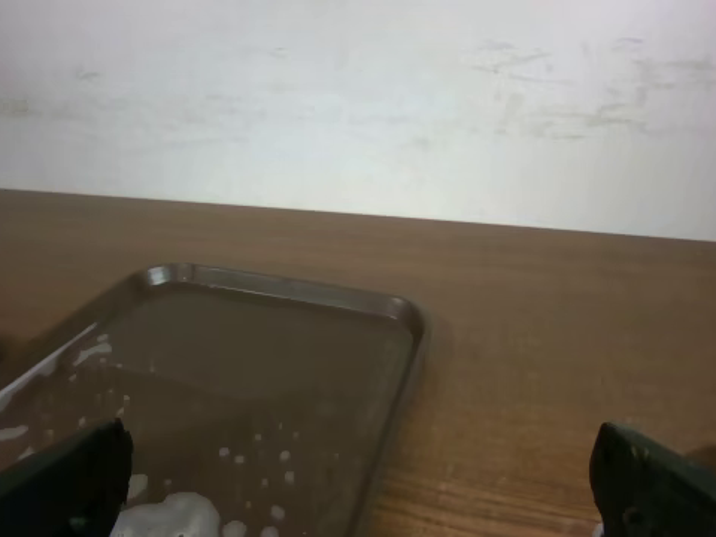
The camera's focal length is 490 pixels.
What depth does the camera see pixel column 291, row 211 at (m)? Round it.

0.66 m

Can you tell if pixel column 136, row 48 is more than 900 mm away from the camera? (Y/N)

N

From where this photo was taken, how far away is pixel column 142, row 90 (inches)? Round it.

25 in

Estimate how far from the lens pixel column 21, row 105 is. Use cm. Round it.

68 cm

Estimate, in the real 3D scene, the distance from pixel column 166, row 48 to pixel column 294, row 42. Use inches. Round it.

7 in

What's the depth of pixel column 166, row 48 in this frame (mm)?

600 mm

